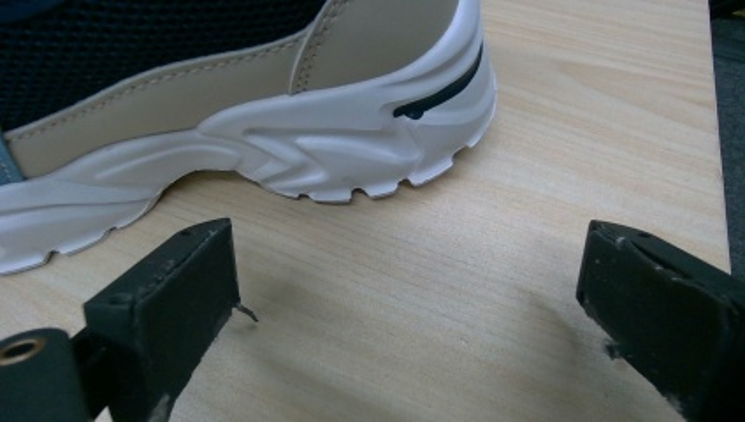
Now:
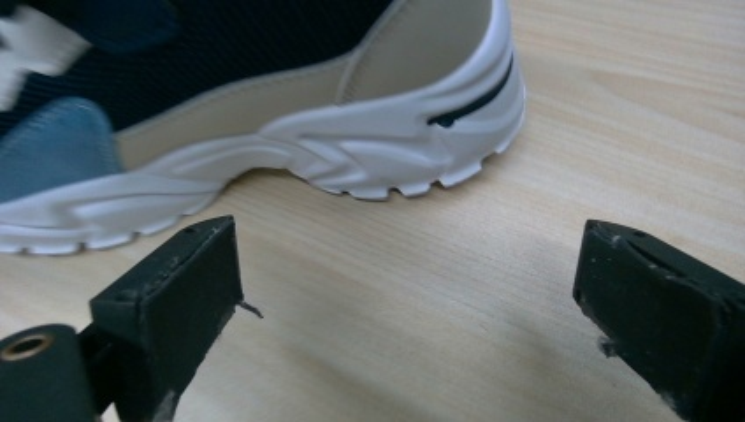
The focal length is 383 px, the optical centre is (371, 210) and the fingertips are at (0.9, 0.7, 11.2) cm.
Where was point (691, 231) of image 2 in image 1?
[669, 223]
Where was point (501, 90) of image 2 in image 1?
[472, 77]
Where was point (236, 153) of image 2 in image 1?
[172, 154]
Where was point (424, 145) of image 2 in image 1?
[391, 139]
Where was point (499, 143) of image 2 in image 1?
[472, 136]
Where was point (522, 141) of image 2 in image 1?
[492, 134]
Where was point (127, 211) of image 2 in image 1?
[38, 227]
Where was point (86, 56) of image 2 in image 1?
out of view
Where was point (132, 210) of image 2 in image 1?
[45, 225]
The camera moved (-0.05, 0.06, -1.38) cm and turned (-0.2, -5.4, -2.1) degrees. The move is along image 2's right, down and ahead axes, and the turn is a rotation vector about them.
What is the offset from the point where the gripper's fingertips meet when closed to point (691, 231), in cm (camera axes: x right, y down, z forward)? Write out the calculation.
In image 1: (669, 223)
Lens distortion: small
With the camera's turn undone = (669, 223) rotated by (0.2, 5.4, 2.1) degrees = (731, 235)
Parallax in x = 731 - 691 = 40 px
Pixels from centre = 731 - 371 = 360 px
Depth = (focal length × move right - pixels from centre × move ahead) / parallax = (383 × (-0.05) - 360 × (-1.38)) / 40 = (-19.15 - (-496.8)) / 40 = 477.65 / 40 = 11.9 cm
Right of the camera = (x - centre x) × depth / focal length = (691 - 371) × 11.9 / 383 = 9.9 cm
Down from the camera = (y - centre y) × depth / focal length = (231 - 210) × 11.9 / 383 = 0.7 cm
Offset = (right, down, depth) - fingertips = (9.9, 0.7, 11.9) - (0.9, 0.7, 11.2) = (9.0, 0.0, 0.7) cm
Between the fingers? no
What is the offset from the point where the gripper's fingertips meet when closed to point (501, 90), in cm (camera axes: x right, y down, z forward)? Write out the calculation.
In image 1: (472, 77)
Lens distortion: small
With the camera's turn undone = (472, 77) rotated by (0.2, 5.4, 2.1) degrees = (517, 76)
Parallax in x = 517 - 501 = 16 px
Pixels from centre = 517 - 371 = 146 px
Depth = (focal length × move right - pixels from centre × move ahead) / parallax = (383 × (-0.05) - 146 × (-1.38)) / 16 = (-19.15 - (-201.48)) / 16 = 182.33 / 16 = 11.4 cm
Right of the camera = (x - centre x) × depth / focal length = (501 - 371) × 11.4 / 383 = 3.9 cm
Down from the camera = (y - centre y) × depth / focal length = (90 - 210) × 11.4 / 383 = -3.6 cm
Offset = (right, down, depth) - fingertips = (3.9, -3.6, 11.4) - (0.9, 0.7, 11.2) = (3.0, -4.3, 0.2) cm
Between the fingers? no
